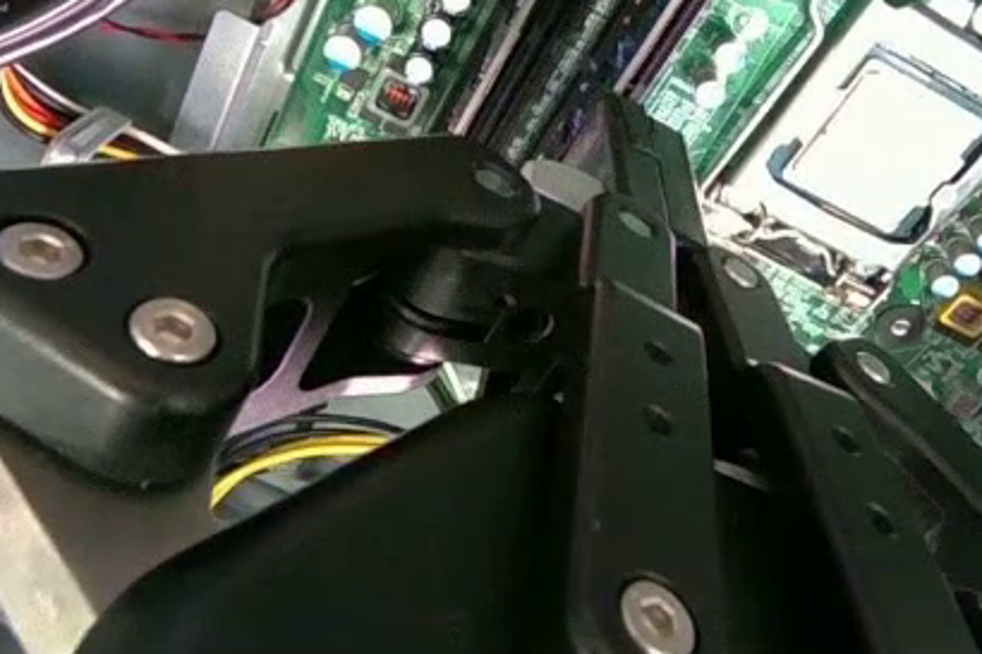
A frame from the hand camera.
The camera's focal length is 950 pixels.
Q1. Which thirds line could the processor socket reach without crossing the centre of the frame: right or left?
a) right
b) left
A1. a

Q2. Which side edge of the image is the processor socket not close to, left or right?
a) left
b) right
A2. a

